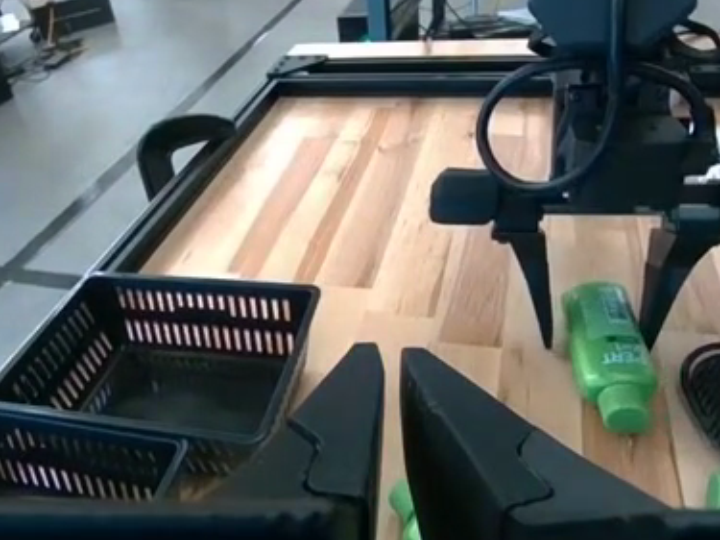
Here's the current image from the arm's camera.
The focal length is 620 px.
Say how much deeper the spot at pixel <83, 83> sits than the spot at pixel <273, 160>. Reply in plain English.

by 272cm

camera to the spot at pixel <12, 91> distance pls
Reply in plain English.

I'd say 337cm.

Depth estimate for the spot at pixel <158, 454>, please. Reply in plain English.

Its depth is about 28cm.

From the camera, how far is the spot at pixel <571, 419>? Reply in plain English.

I'd say 34cm.

How much distance separates the camera from the spot at pixel <18, 73>? Reply in plain English.

Roughly 355cm.

